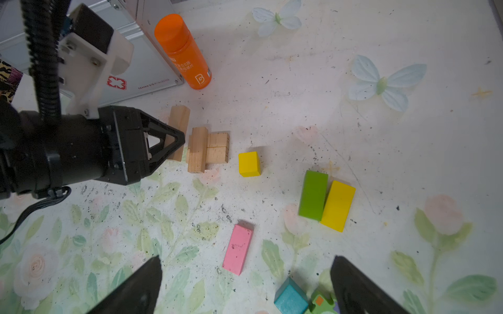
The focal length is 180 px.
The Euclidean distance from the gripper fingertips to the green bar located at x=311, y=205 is 0.17 m.
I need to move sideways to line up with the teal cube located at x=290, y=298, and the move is 0.06 m right.
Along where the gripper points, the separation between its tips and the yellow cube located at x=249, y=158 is 0.19 m.
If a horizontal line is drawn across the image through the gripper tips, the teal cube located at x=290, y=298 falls below it.
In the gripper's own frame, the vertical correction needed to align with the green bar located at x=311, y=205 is 0.06 m down.
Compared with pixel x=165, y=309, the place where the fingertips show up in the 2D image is higher.
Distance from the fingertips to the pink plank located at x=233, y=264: 0.18 m.
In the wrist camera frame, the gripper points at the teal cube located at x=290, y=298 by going down.
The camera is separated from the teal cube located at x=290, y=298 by 0.22 m.
